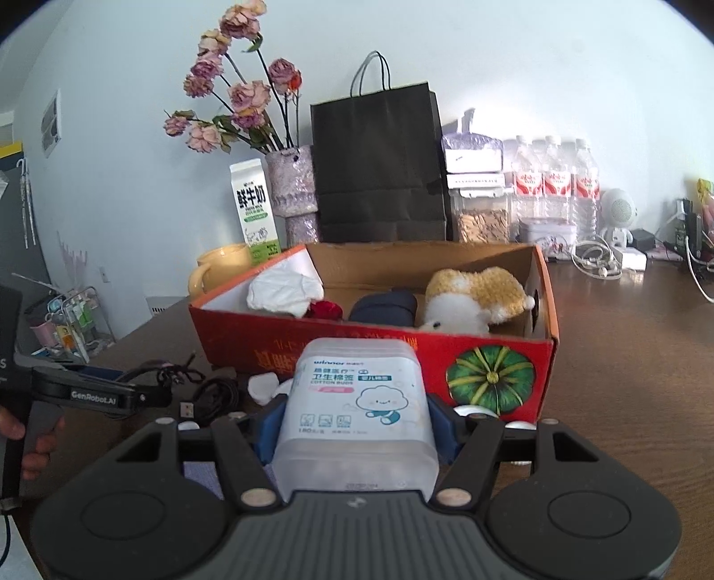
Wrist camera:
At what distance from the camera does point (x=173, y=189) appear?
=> ~36.4 inches
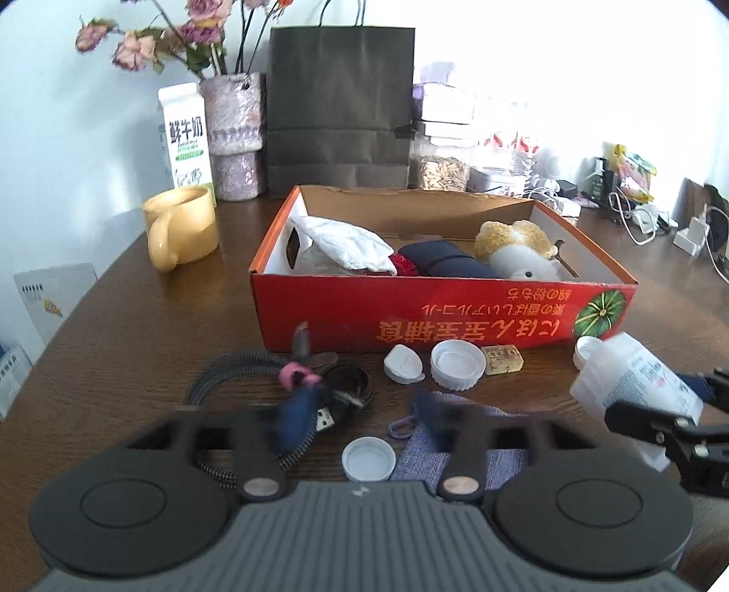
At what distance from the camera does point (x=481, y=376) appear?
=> ~9.6 inches
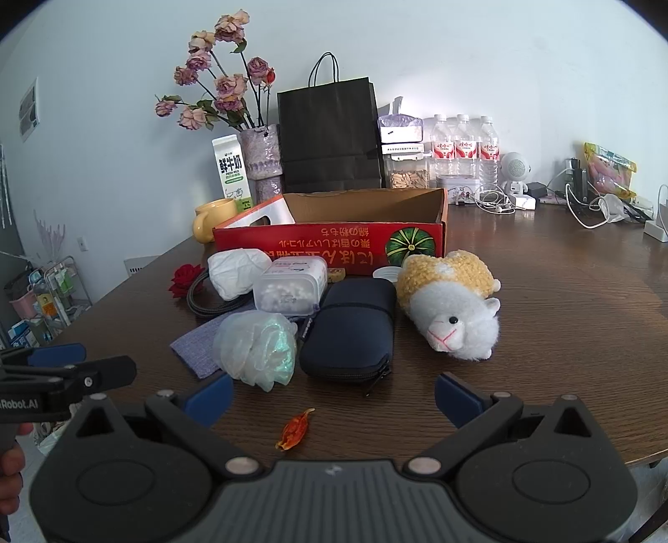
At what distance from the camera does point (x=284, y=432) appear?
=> ~7.6 inches
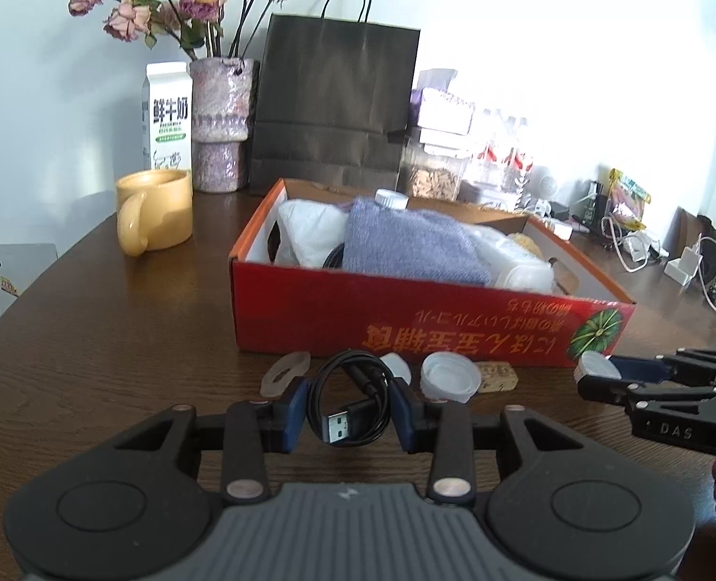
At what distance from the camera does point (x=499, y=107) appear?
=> ~25.1 inches
